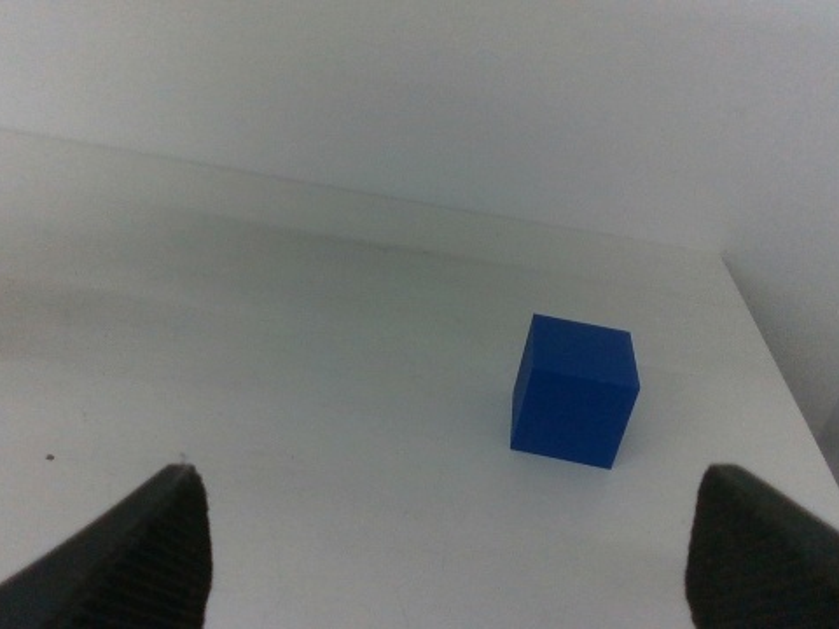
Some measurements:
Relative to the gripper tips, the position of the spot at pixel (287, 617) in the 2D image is lower.
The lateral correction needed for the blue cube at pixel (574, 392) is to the right.
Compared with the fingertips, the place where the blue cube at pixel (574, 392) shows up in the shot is higher.
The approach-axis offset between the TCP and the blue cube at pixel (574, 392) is 22.7 cm.
